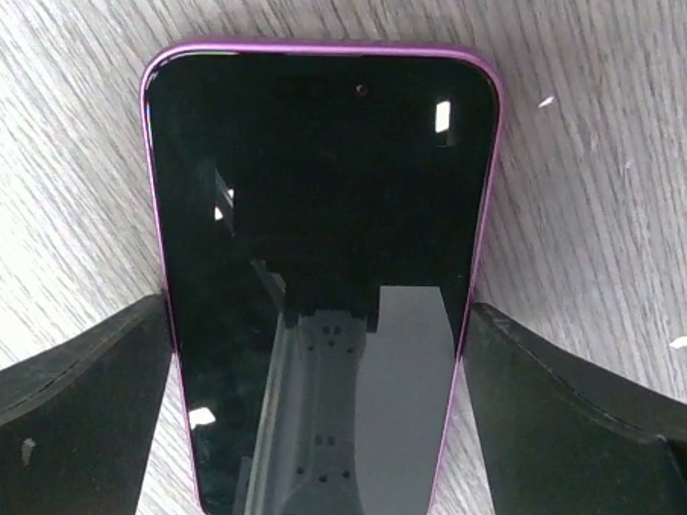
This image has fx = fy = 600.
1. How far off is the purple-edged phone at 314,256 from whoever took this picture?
132 mm
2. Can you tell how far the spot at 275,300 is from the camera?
138 mm
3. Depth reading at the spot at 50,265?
142 mm
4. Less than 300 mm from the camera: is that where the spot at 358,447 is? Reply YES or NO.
YES
